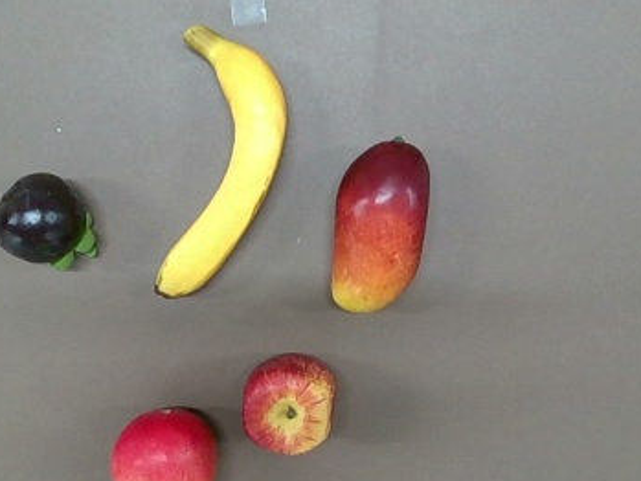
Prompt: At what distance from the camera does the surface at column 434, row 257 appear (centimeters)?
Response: 53.2

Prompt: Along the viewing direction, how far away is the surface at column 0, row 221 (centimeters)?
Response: 47.3

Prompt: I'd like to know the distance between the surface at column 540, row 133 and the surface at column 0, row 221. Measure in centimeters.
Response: 38.1

